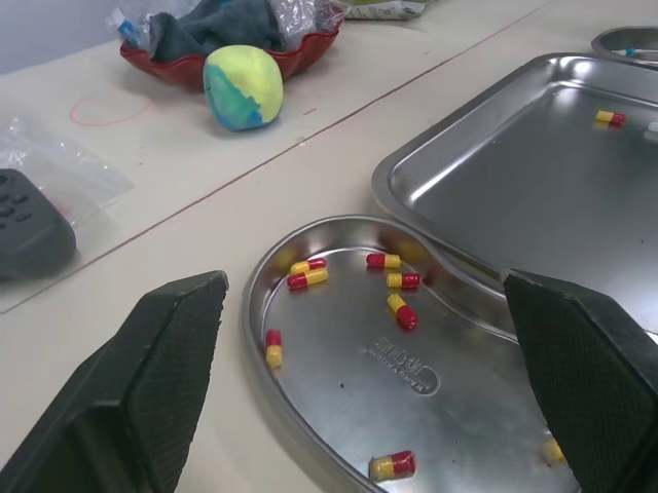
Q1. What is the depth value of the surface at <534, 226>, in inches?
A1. roughly 9.9 inches

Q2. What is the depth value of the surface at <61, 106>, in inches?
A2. roughly 16.7 inches

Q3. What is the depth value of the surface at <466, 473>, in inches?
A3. roughly 6.1 inches

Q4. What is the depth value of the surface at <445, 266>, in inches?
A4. roughly 8.2 inches

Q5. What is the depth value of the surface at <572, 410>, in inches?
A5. roughly 2.8 inches

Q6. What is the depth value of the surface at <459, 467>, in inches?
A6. roughly 6.1 inches

